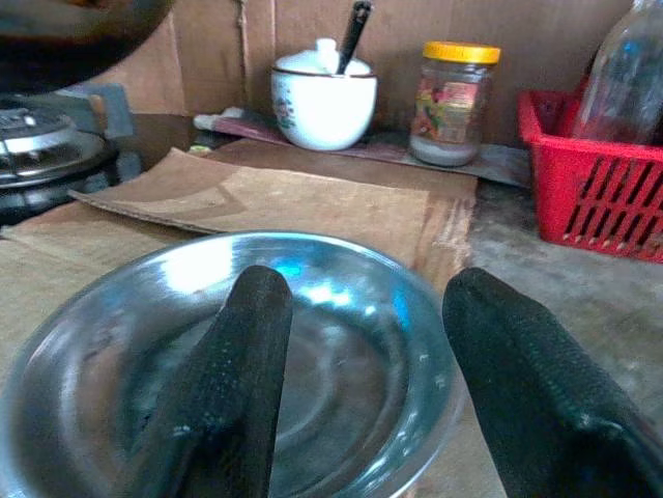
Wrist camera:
- How much distance separates the camera from the bowl at pixel (323, 111)?
A) 44 cm B) 10 cm C) 21 cm D) 91 cm
- A) 44 cm
- I'm wondering whether the bowl at pixel (323, 111) is less wide than 22 cm.
A) No B) Yes
- B) Yes
